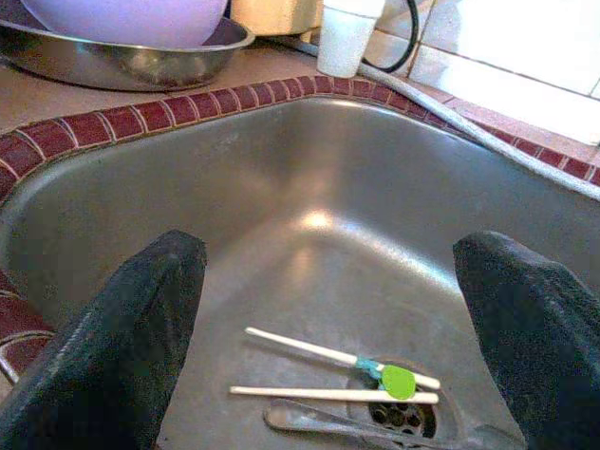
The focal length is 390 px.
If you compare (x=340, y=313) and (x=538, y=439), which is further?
(x=340, y=313)

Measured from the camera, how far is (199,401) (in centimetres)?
24.8

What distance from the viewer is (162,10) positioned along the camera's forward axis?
0.219m

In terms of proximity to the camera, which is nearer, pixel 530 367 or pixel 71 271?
pixel 530 367

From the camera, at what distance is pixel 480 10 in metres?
0.344

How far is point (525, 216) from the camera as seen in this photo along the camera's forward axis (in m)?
0.300

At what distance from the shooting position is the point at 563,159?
0.294 metres

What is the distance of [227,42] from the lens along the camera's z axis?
26.4 cm

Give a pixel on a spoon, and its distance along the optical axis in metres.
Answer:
[378,428], 0.252 metres

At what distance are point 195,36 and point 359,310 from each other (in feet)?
0.802

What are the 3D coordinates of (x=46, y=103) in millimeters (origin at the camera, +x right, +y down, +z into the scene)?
(-129, -62, 192)

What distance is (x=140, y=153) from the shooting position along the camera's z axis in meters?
0.208

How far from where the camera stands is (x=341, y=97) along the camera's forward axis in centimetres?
33.2

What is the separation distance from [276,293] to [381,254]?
0.116 metres

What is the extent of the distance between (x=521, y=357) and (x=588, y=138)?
353mm

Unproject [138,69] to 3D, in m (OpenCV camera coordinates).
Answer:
(-0.090, -0.086, 0.208)

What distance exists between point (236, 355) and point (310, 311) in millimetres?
73

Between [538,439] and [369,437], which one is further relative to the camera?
[369,437]
